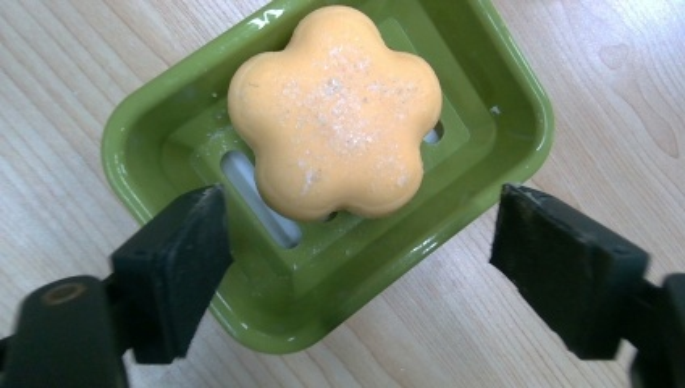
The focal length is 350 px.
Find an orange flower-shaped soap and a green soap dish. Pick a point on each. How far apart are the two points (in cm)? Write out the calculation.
Orange flower-shaped soap: pixel (336, 110), depth: about 7.9 cm
Green soap dish: pixel (128, 138), depth: about 9.6 cm
Gap in the image plane: about 5.7 cm
Depth gap = 9.6 - 7.9 = 1.7 cm
Total distance = sqrt(gap in the image plane^2 + depth gap^2) = sqrt(5.7^2 + 1.7^2) = 5.9 cm
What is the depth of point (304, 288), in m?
0.12
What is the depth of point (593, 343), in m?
0.06
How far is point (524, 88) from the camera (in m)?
0.10
